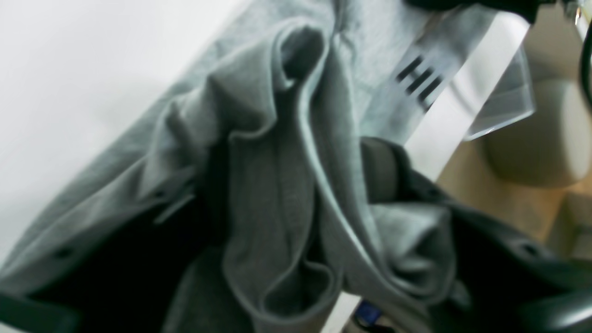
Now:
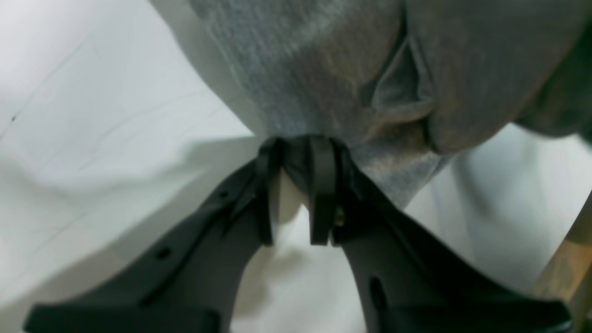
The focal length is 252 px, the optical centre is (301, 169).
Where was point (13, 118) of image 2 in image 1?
out of view
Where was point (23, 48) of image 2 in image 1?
out of view
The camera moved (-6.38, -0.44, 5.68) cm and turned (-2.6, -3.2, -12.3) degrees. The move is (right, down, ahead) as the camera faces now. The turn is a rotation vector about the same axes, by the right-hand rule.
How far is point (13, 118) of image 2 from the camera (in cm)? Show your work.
Match in image 1: out of view, so can't triangulate
Depth ≈ 7.3 cm
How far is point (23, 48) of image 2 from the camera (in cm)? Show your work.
Match in image 1: out of view, so can't triangulate
Depth ≈ 7.2 cm
